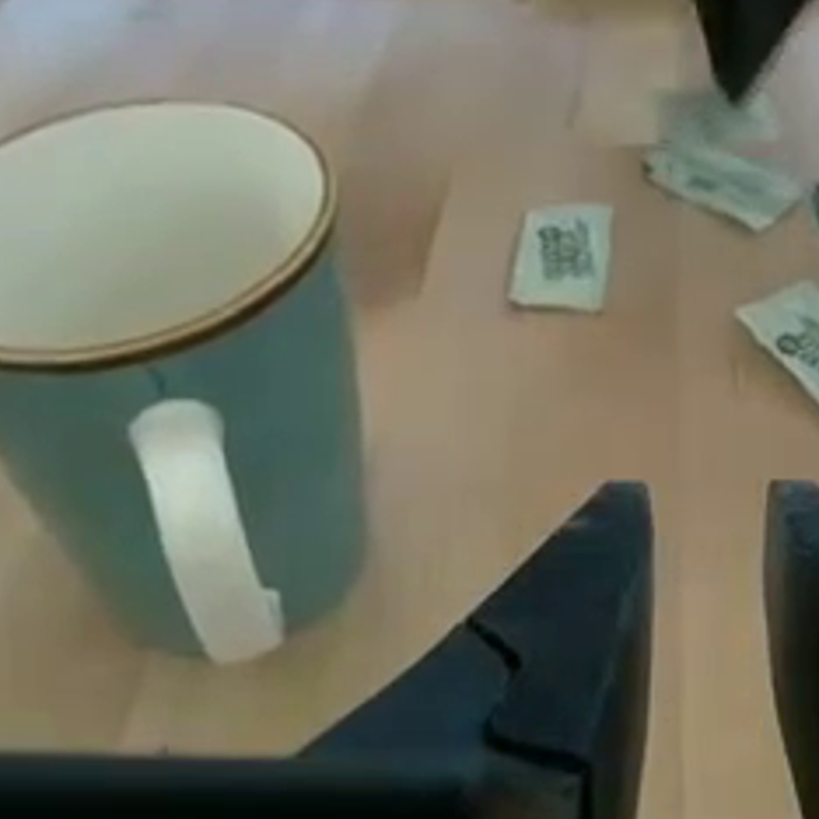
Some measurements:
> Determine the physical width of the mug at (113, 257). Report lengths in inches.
about 3.3 inches
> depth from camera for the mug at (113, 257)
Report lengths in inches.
about 9.5 inches
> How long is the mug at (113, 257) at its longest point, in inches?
about 5.6 inches
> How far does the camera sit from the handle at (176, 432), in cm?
about 22.2 centimetres
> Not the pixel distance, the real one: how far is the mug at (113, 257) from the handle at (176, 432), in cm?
about 4.6 centimetres
